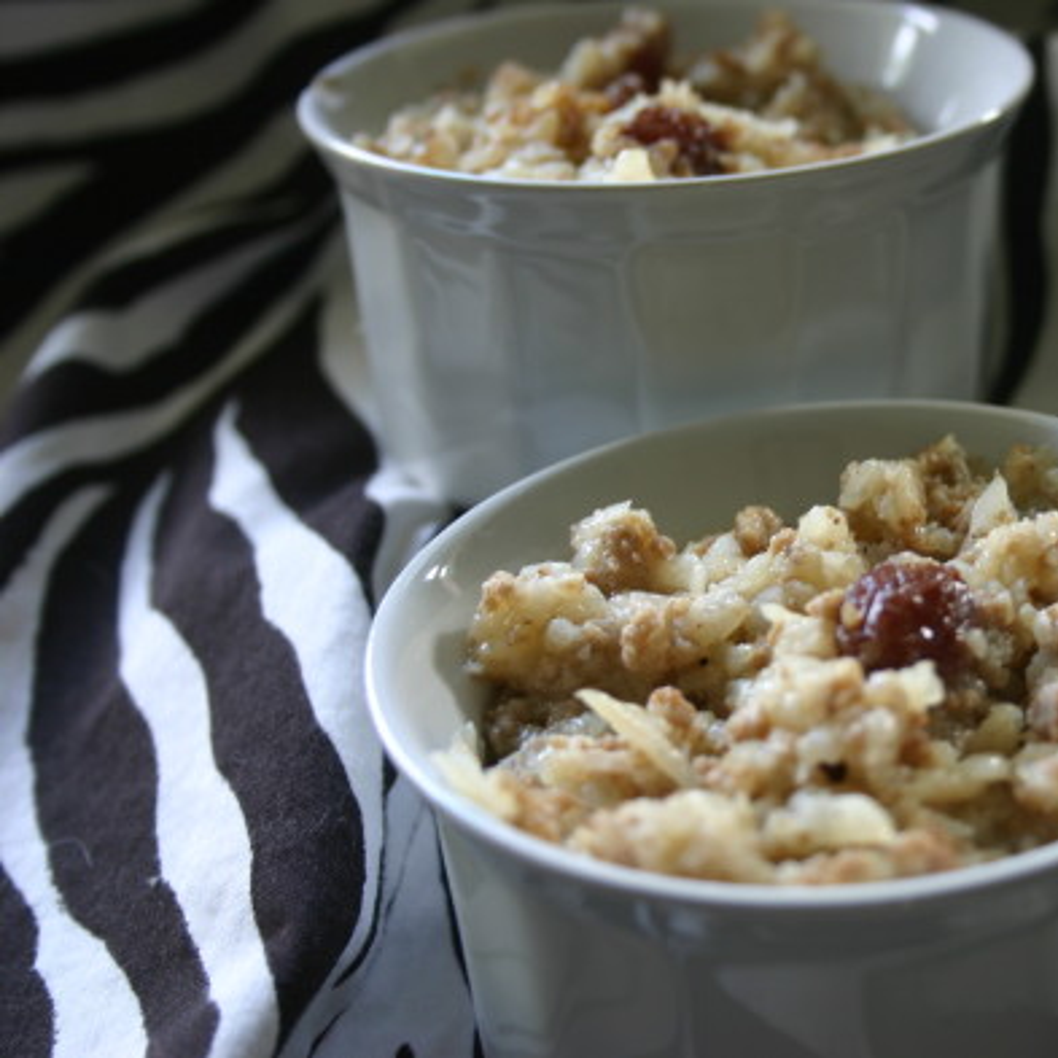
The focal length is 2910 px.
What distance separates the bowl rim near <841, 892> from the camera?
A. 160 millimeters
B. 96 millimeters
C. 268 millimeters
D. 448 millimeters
C. 268 millimeters
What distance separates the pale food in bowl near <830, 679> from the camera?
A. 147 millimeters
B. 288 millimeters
B. 288 millimeters
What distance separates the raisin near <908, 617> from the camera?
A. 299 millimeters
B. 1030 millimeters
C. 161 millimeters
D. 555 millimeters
A. 299 millimeters
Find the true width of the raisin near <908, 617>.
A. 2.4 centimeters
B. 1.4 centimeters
B. 1.4 centimeters
